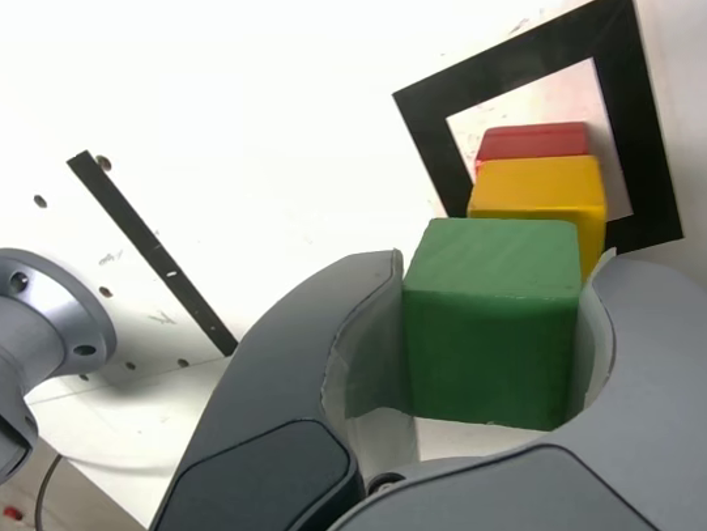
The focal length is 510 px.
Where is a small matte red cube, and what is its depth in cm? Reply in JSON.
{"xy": [557, 139], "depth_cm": 19.5}
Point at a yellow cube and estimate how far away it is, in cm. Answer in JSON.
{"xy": [559, 188], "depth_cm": 15.8}
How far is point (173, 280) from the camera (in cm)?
31.8
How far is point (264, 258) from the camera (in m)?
0.290
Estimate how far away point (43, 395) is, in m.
0.437
